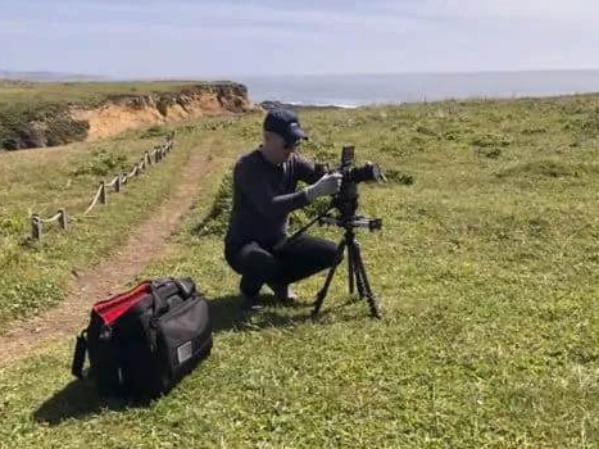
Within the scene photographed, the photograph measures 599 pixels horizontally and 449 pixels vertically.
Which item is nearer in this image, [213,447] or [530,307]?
[213,447]

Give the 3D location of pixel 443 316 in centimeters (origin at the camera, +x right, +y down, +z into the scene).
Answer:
(166, 105, 810)

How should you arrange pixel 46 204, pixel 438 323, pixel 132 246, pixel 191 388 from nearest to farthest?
1. pixel 191 388
2. pixel 438 323
3. pixel 132 246
4. pixel 46 204

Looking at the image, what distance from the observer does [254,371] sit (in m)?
6.83

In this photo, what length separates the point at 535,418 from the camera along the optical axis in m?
5.52

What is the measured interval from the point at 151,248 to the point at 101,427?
7.89m

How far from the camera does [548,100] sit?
41.0 meters

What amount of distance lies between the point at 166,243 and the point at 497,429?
31.6 feet

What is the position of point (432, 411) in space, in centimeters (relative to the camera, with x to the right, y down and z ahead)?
(110, 153, 582)

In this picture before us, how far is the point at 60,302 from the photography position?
10.3m

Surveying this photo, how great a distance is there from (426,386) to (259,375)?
1.57m

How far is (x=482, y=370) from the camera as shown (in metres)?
6.54

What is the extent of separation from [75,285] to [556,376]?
7575 millimetres

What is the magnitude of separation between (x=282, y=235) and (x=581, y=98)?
127 ft

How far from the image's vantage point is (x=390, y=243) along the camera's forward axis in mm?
11906

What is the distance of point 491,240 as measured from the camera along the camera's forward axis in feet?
38.5

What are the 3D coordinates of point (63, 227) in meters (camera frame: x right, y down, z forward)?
(-4.62, 0.05, 14.08)

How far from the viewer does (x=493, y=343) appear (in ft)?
23.6

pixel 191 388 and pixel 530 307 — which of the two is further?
pixel 530 307

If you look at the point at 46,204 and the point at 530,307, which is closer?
the point at 530,307

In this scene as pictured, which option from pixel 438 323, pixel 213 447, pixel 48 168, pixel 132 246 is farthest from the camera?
pixel 48 168

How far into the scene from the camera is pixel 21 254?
11472 millimetres

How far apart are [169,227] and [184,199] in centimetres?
379
